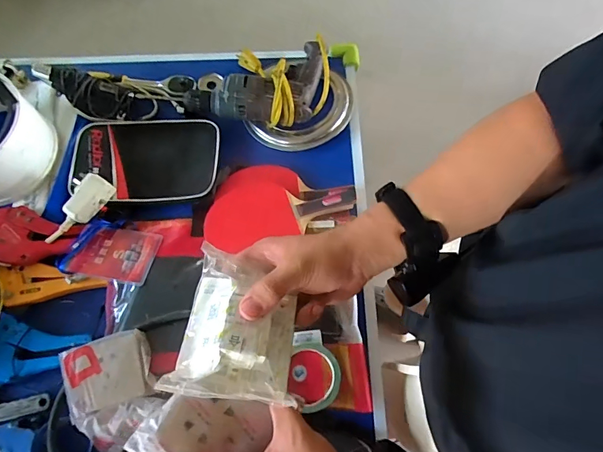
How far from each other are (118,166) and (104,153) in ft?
0.159

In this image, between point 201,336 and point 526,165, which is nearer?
point 201,336

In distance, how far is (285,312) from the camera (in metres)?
0.348

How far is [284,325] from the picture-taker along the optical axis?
344mm

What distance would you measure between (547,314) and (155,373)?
51.3 cm

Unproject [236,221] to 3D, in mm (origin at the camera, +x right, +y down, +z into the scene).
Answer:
(-110, -8, 680)

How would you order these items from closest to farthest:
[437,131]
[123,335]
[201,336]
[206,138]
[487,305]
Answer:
[201,336], [487,305], [123,335], [206,138], [437,131]

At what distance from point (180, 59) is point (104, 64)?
0.489 feet

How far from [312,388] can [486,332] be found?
32.5 cm

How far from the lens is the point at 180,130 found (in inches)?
30.11

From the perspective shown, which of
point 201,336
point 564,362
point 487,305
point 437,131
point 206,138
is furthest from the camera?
point 437,131

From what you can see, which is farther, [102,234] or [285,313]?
[102,234]

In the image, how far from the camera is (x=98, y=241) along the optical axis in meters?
0.671

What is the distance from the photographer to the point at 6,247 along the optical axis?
0.667 metres

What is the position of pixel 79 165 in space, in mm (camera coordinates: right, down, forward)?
(-407, -111, 733)

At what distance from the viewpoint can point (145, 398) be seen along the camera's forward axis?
55.7cm

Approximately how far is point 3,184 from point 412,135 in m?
1.922

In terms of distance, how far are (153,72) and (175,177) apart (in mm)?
250

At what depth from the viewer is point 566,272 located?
27.1 centimetres

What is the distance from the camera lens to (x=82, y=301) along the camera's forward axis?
2.205 feet

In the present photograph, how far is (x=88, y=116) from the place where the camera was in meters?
0.773

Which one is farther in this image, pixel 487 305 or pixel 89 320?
pixel 89 320

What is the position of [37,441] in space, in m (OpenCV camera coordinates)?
(-0.365, 0.298, 0.553)
